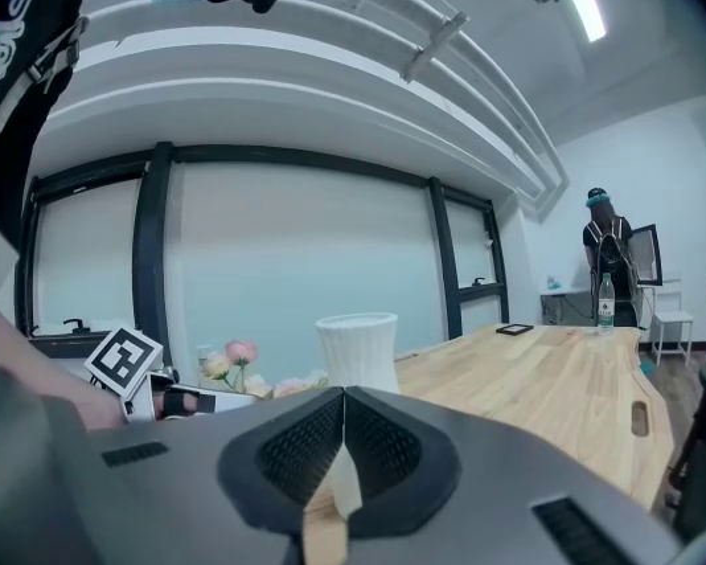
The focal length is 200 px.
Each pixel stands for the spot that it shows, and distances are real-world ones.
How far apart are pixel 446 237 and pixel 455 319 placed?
1.921 ft

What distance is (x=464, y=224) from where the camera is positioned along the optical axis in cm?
165.7

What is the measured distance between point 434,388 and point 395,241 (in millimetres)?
964

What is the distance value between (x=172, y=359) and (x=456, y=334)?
1.674 meters

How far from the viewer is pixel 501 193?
162.1 cm

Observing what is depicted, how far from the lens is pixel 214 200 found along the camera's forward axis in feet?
2.658

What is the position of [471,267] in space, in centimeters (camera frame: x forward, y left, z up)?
(163.8, -105.6, 13.4)

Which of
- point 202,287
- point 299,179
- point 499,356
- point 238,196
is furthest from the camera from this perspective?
point 299,179

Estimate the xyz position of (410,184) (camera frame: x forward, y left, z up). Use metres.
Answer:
(1.367, -0.426, 0.722)

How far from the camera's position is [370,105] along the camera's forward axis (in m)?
0.874

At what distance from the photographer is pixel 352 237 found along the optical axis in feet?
3.663

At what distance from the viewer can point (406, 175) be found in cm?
130.0

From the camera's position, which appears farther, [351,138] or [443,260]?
[443,260]

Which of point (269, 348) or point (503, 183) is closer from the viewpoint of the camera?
point (269, 348)

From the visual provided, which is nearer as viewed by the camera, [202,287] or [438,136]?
[202,287]

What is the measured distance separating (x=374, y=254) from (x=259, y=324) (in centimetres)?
73.7

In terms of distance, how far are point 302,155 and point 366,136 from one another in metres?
0.361

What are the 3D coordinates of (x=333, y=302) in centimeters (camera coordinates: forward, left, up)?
(102.8, 10.0, -10.3)

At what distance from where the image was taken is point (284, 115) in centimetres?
71.1

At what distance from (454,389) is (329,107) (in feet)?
3.769

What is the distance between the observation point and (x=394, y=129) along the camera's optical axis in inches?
34.89

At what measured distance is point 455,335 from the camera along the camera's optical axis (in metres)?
1.318

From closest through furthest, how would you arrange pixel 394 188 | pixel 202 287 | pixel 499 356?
1. pixel 499 356
2. pixel 202 287
3. pixel 394 188
